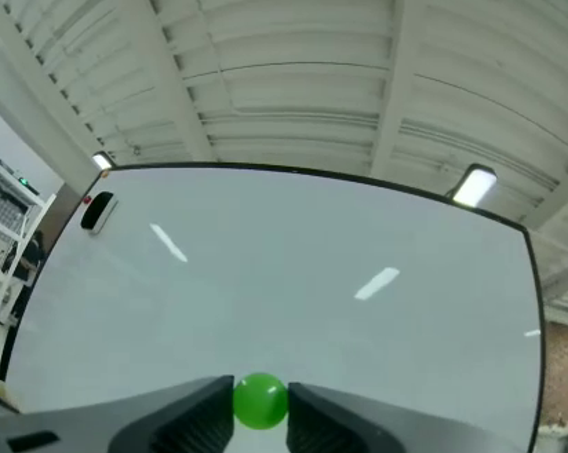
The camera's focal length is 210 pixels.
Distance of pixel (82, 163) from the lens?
85.8 inches

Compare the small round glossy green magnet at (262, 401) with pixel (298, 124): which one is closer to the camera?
The small round glossy green magnet at (262, 401)

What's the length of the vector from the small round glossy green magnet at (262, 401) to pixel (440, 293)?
13.2 inches

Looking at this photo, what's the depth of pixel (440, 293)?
11.3 inches

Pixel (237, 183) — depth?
17.3 inches

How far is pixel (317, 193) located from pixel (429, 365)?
13.6 inches

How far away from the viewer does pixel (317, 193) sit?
16.2 inches

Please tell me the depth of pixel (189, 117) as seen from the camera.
65.0 inches

